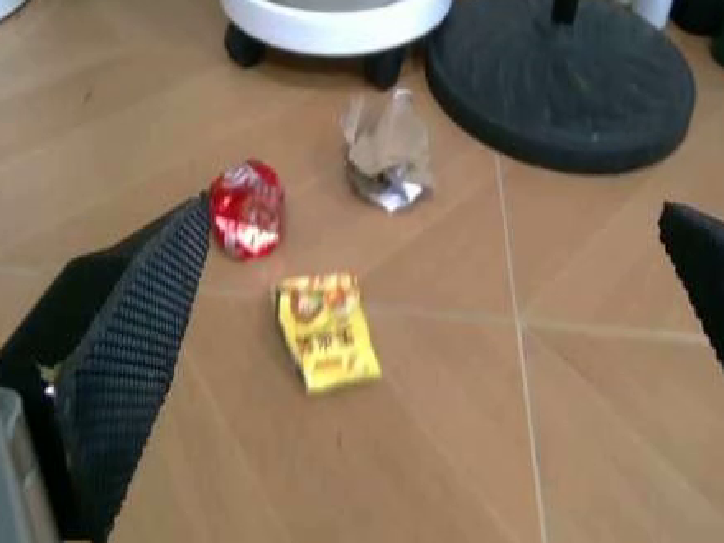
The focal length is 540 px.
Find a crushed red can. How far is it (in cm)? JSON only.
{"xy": [245, 194], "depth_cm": 60.9}
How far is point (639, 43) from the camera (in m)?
0.842
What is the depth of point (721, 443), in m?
0.495
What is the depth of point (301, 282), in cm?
57.4
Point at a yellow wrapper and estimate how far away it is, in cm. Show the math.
Position in the image: (323, 321)
Endpoints: (285, 341), (365, 320)
Apparent size = √((365 − 285)² + (341 − 320)²) = 83 px
True size ≈ 8.2 cm
Distance = focal length × true size / apparent size = 540 × 8.2 / 83 = 53.3 cm
